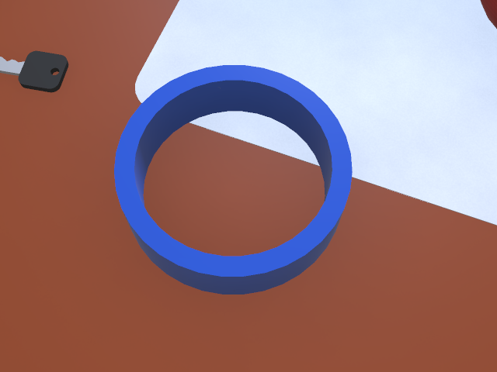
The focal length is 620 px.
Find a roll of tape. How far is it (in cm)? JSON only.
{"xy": [233, 97], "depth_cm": 26.7}
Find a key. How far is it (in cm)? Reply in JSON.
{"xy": [38, 70], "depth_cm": 28.3}
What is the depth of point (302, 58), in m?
0.29
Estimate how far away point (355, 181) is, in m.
0.26
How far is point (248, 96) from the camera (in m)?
0.27
